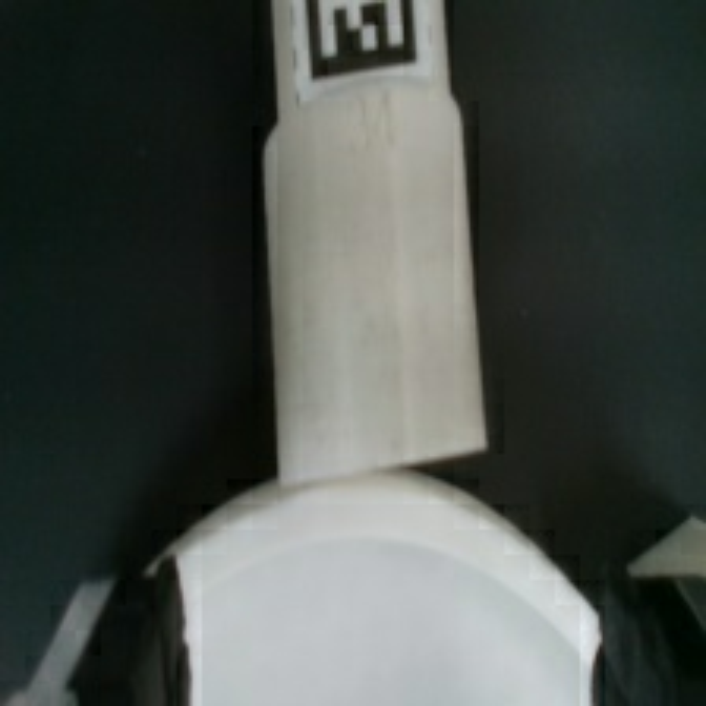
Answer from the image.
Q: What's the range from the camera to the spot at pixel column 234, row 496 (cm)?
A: 12.6cm
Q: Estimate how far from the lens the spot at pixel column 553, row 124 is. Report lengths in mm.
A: 129mm
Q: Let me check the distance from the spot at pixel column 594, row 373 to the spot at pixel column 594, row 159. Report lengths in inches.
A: 1.2in
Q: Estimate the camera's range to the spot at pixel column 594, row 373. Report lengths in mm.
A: 132mm
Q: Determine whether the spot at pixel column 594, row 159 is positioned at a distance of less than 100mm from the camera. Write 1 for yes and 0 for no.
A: 0
